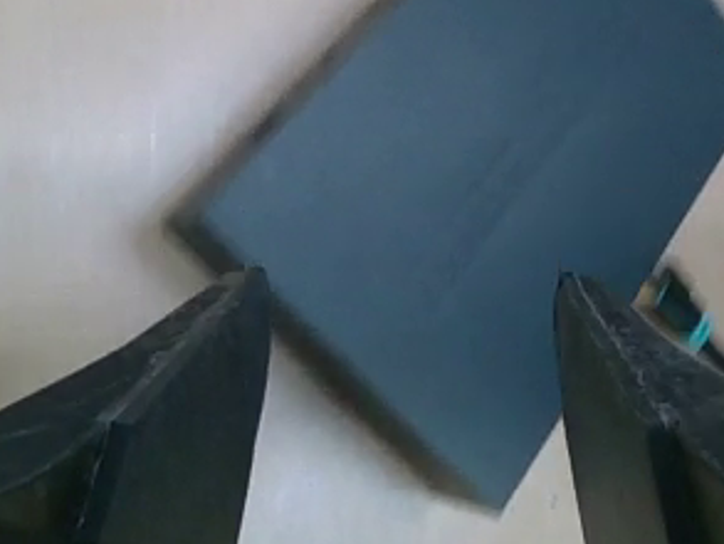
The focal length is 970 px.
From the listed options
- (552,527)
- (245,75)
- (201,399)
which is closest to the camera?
(201,399)

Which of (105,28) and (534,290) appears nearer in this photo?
(105,28)

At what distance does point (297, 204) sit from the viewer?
20.4cm

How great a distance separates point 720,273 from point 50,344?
0.661 feet

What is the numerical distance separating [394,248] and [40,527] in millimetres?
146

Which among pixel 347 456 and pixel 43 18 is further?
pixel 347 456

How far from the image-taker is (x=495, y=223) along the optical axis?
228 mm

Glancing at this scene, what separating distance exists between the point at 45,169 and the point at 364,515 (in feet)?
0.353

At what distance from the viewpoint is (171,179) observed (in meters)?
0.215

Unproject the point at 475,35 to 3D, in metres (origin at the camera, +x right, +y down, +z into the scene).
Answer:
(0.027, -0.056, 0.226)

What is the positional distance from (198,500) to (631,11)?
0.190 meters

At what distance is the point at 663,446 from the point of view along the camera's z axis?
8.1 cm

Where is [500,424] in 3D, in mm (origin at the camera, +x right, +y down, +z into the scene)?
(33, 35, 228)

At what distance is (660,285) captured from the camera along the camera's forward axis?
26.4 cm

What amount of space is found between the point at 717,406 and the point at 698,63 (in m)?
0.196

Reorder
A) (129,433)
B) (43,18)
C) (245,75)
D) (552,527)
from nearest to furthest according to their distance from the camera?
(129,433)
(43,18)
(245,75)
(552,527)

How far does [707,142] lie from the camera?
26.2cm

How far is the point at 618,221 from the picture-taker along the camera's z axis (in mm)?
246

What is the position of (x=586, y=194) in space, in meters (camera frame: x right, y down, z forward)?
(0.057, -0.020, 0.241)

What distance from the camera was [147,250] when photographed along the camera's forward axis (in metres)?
0.212

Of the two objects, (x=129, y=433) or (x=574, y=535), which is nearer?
(x=129, y=433)

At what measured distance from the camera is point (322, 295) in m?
0.206

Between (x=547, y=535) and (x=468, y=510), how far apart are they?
2.8 centimetres
